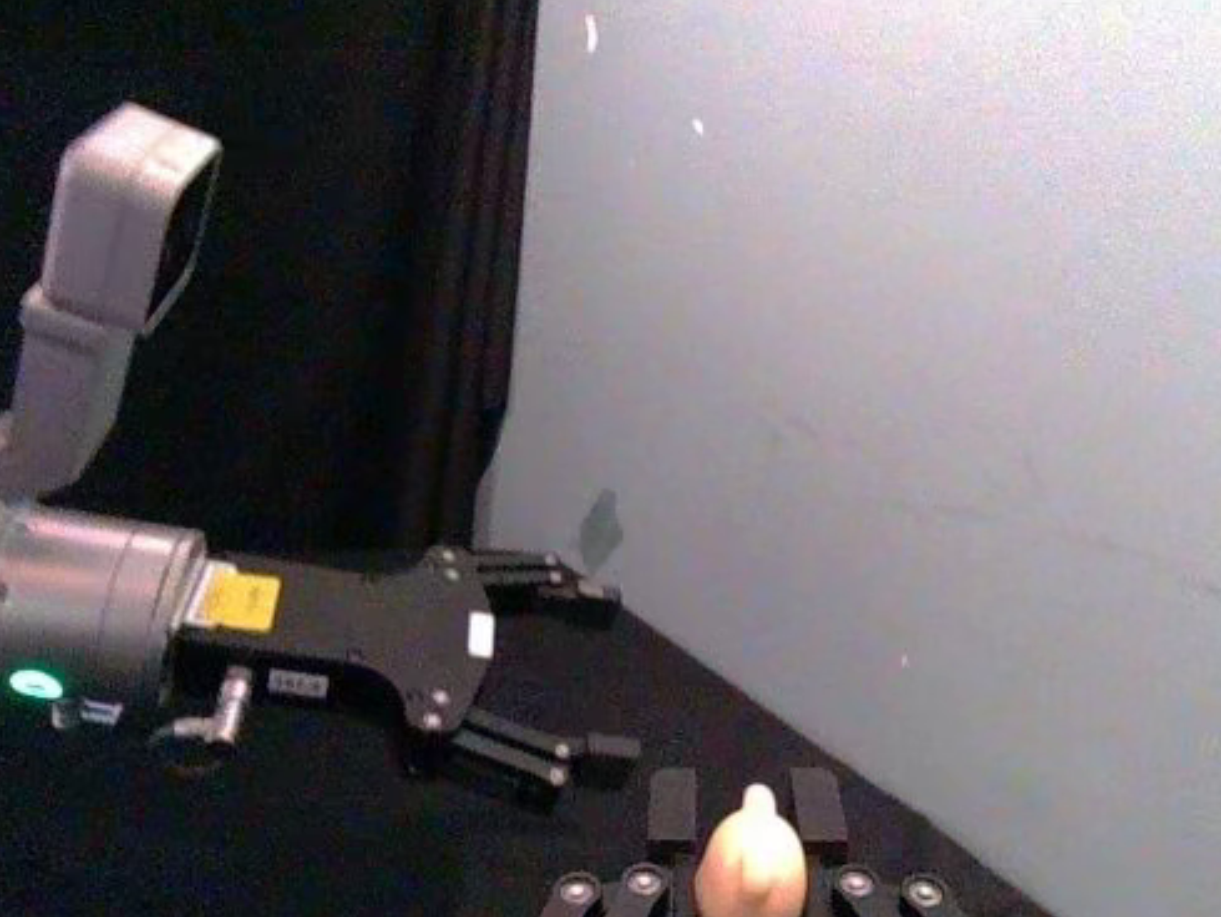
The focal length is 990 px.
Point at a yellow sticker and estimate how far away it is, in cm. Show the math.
Position in the image: (240, 601)
Edge pixels: (204, 596), (276, 606)
Span in pixels = sqrt((276 - 204)**2 + (606 - 596)**2) = 73 px
Actual span ~ 2.2 cm
Distance from the camera = focal length * actual span / span in pixels = 990 * 2.2 / 73 = 29.8 cm
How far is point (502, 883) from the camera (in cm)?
41.9
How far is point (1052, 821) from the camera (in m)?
0.479
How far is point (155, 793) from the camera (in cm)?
43.8
